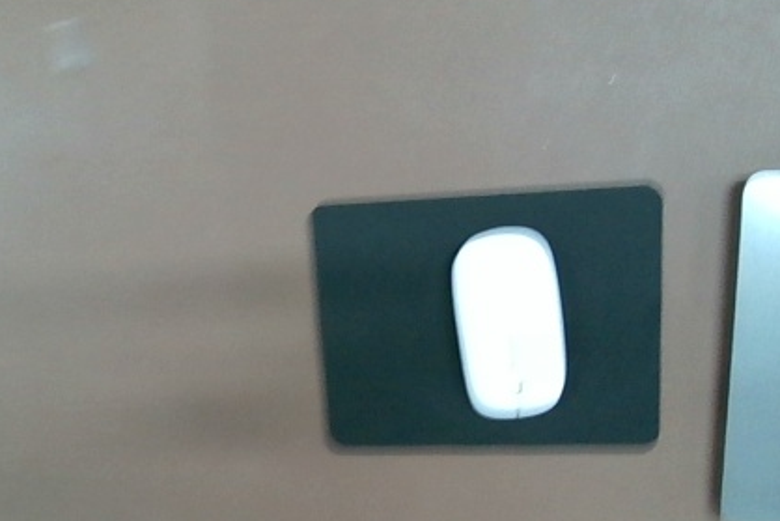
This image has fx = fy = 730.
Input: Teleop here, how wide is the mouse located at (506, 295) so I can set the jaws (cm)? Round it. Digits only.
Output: 6
